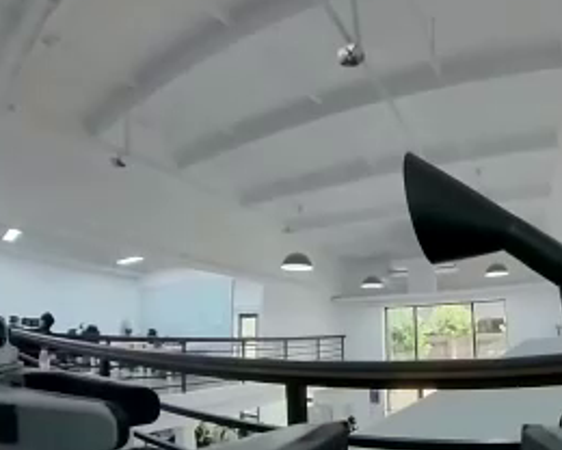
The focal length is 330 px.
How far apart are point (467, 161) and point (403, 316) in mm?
3590

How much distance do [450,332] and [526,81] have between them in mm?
5091

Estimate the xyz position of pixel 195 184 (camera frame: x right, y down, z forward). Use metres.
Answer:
(-1.612, -0.748, 6.666)

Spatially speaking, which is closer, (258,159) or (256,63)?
(256,63)

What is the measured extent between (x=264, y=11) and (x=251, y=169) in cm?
326.6

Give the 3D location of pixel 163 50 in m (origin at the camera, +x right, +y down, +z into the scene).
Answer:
(-1.393, -1.874, 3.708)

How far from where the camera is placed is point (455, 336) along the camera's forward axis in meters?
5.891

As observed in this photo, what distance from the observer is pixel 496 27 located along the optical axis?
2580mm

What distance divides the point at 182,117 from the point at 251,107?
104.3 centimetres

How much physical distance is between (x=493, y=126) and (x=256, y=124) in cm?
340.6

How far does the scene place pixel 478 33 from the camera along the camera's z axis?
2.731 meters

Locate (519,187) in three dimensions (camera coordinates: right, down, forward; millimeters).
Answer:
(4281, -855, 4976)

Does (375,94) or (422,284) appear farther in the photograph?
(422,284)

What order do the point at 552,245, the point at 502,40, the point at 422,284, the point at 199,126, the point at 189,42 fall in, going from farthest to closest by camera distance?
the point at 422,284
the point at 199,126
the point at 189,42
the point at 502,40
the point at 552,245

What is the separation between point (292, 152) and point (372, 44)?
241.5 cm

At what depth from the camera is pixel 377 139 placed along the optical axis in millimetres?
4806

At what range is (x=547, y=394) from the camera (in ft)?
4.993

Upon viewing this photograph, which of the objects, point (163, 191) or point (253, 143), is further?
point (163, 191)

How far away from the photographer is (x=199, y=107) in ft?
15.419

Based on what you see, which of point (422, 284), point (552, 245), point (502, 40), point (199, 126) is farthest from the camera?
point (422, 284)

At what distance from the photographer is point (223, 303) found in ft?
23.696

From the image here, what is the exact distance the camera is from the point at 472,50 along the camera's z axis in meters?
2.962

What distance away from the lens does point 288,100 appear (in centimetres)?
440.9
